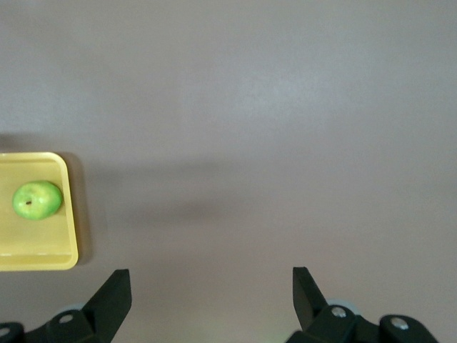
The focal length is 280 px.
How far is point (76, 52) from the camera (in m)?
0.56
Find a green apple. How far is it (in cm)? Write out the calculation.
Pixel: (37, 199)
Edge pixels: (33, 182), (41, 219)
Size in the image = sqrt((41 - 33)^2 + (219 - 182)^2) = 38 px
Actual size: about 7.7 cm
Distance = focal length * actual size / size in the image = 280 * 7.7 / 38 = 56.7 cm
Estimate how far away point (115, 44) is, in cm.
55.4
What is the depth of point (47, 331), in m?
0.10
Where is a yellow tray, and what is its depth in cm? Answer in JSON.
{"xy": [41, 244], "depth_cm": 63.1}
